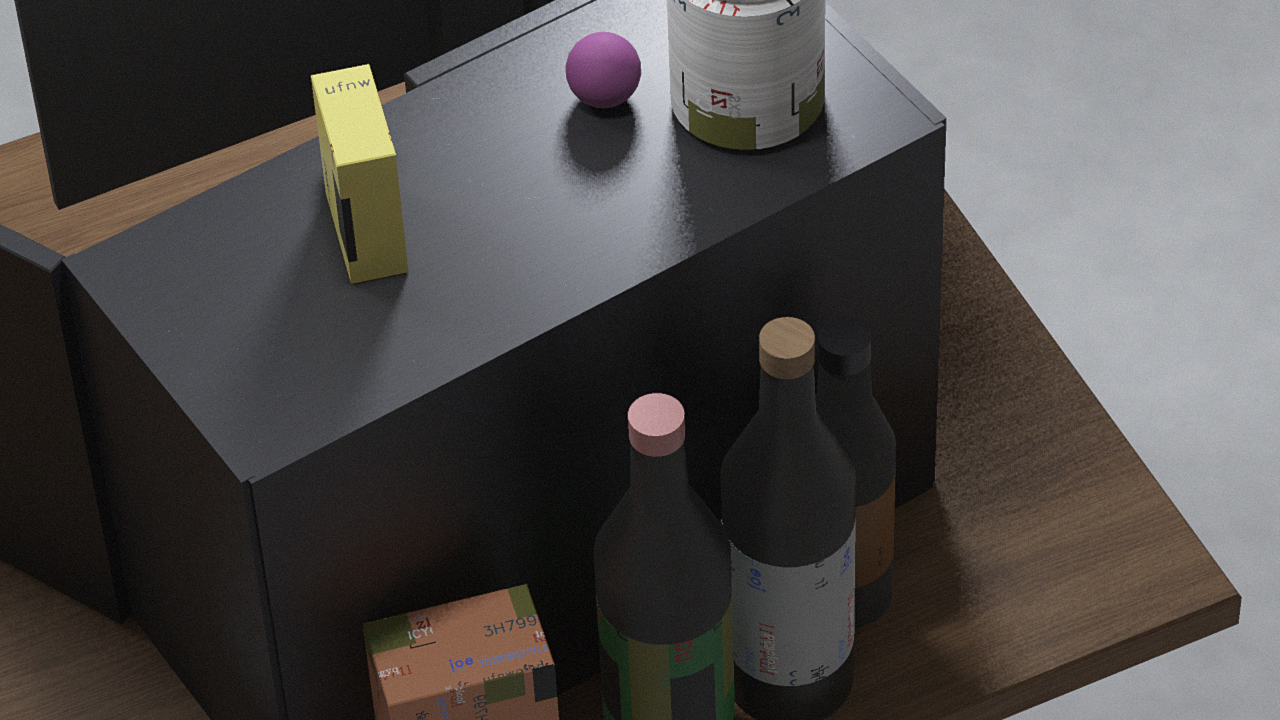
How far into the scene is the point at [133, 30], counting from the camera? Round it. About 2.5 meters
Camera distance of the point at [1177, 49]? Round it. About 3.7 meters
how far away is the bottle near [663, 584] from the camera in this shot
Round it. About 2.3 meters
